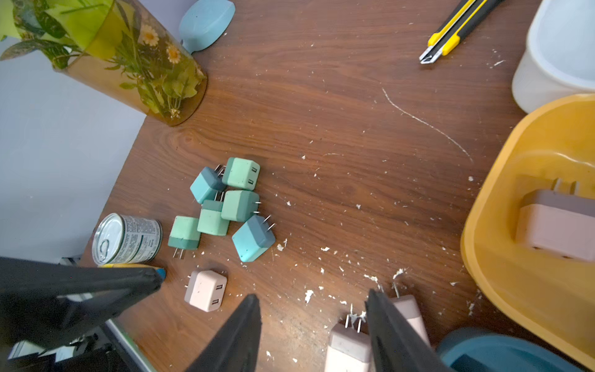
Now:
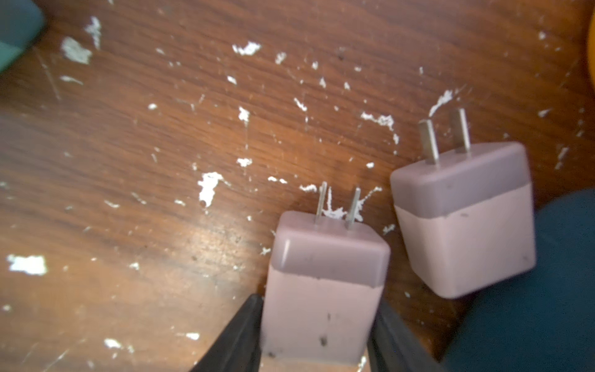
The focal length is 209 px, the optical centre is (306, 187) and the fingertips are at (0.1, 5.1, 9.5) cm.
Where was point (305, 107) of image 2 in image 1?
[342, 270]
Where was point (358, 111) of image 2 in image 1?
[362, 273]
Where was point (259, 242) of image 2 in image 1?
[323, 322]
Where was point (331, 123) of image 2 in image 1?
[352, 277]
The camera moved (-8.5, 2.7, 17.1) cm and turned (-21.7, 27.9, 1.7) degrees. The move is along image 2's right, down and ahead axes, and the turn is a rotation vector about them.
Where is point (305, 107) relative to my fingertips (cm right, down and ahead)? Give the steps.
Match in image 1: (342, 270)
Lens distortion: small, but non-square pixels can throw off triangulation
Estimated depth ≈ 9.6 cm
Right of the camera ≈ -0.1 cm
Down from the camera ≈ -3.4 cm
Offset = (right, down, depth) − fingertips = (-0.1, -3.4, 9.6) − (0.1, 5.1, 9.5) = (-0.2, -8.5, 0.1) cm
Would closing now pinch that exact spot? no
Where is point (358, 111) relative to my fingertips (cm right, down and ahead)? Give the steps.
Match in image 1: (362, 273)
Lens distortion: small
Corrected for the turn = (362, 273) rotated by (21.7, -27.9, -1.7) degrees = (258, 188)
Shift in x = 258 − 358 = -100 px
Pixels from centre = 258 − 306 = -48 px
Depth = (focal length × move right − pixels from centre × move ahead) ÷ shift = (209 × (-8.5) − (-48) × 17.1) ÷ (-100) = (-1776.5 − (-820.8)) ÷ (-100) = -955.7 ÷ (-100) = 9.6 cm
Right of the camera ≈ 2.4 cm
Down from the camera ≈ -3.2 cm
Offset = (right, down, depth) − fingertips = (2.4, -3.2, 9.6) − (0.1, 5.1, 9.5) = (2.3, -8.3, 0.1) cm
Would closing now pinch that exact spot? no
